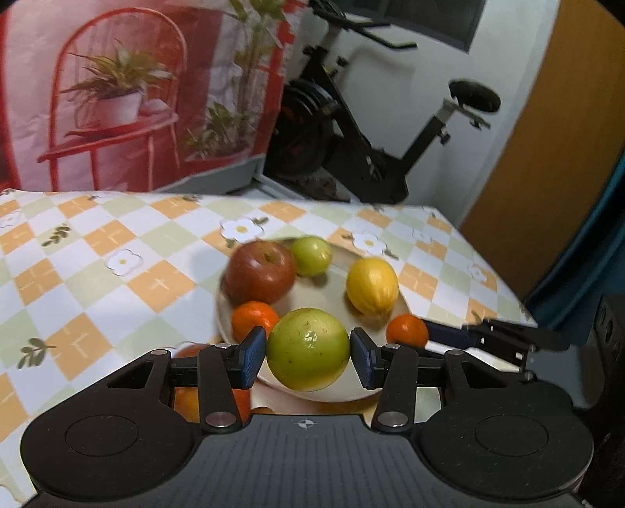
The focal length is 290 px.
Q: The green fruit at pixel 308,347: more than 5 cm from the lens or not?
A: yep
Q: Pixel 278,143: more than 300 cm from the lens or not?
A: nope
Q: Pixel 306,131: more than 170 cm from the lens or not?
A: nope
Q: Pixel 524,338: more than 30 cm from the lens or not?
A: nope
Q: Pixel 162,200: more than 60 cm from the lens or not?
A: nope
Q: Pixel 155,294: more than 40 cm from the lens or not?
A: nope
